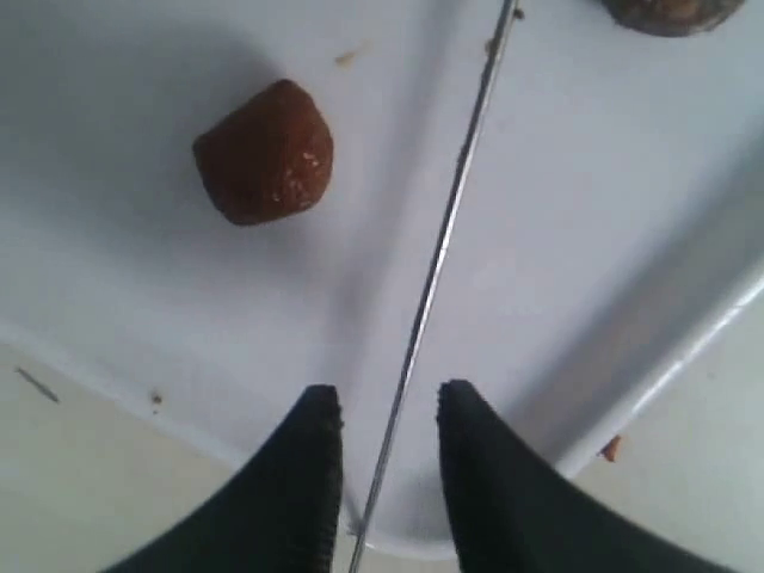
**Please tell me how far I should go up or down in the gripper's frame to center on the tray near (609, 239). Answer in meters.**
0.034 meters up

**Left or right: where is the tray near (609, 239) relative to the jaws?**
right

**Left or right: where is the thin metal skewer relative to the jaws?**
right

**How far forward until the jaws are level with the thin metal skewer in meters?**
0.022 meters

